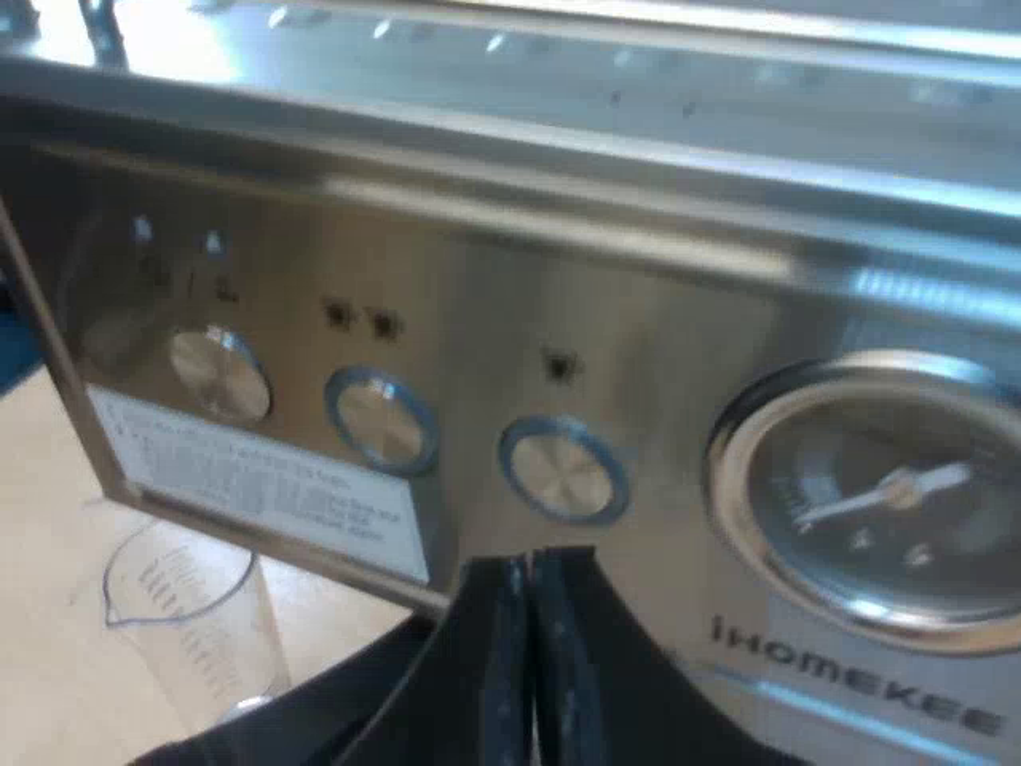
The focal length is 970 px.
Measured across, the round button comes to 2.0 centimeters.
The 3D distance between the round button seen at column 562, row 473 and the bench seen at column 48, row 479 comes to 48.3 centimeters.
